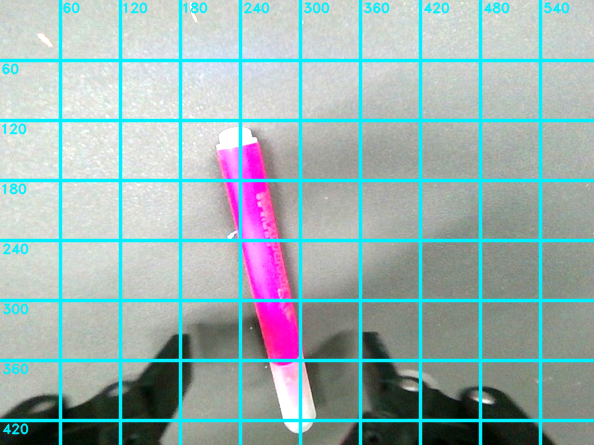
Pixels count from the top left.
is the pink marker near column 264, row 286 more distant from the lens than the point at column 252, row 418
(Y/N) N.
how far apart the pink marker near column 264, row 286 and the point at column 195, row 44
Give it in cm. 9.8 centimeters.
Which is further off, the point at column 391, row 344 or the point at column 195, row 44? The point at column 391, row 344.
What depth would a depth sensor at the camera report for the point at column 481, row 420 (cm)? 9.2 centimeters.
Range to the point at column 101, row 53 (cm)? 13.5 centimeters.
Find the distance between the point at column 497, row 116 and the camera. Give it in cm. 14.9 centimeters.
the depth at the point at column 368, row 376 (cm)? 13.9 centimeters.
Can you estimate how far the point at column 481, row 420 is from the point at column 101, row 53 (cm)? 17.3 centimeters.
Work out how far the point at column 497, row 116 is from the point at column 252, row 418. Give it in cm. 17.7 centimeters.
